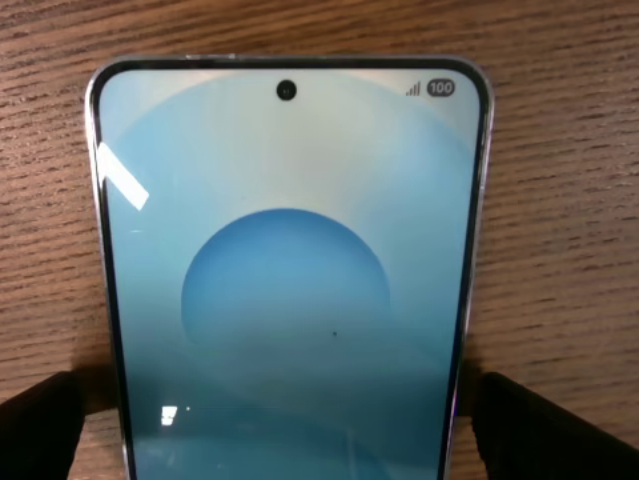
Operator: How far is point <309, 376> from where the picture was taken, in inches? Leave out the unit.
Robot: 3.6
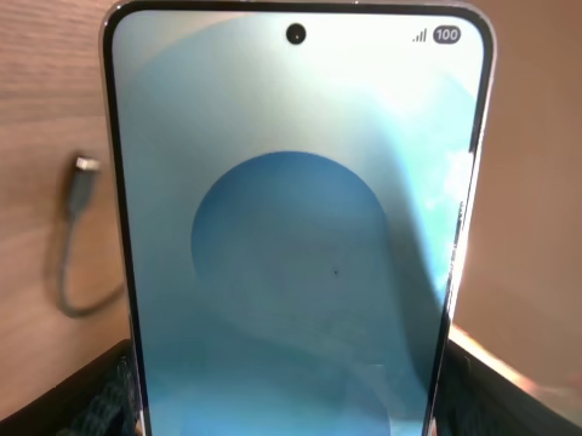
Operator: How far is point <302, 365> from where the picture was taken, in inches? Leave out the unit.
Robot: 3.5
